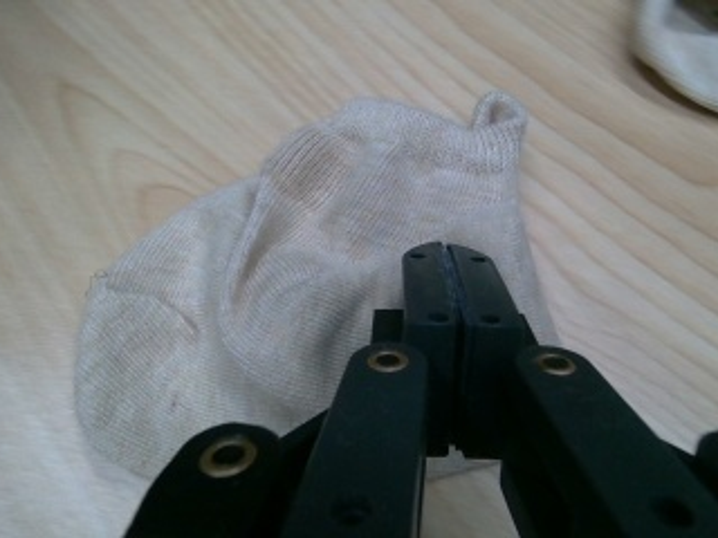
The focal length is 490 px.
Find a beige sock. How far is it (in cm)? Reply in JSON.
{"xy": [229, 308], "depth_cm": 9.1}
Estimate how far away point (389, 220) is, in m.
0.105
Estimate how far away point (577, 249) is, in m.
0.127
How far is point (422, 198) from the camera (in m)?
0.109
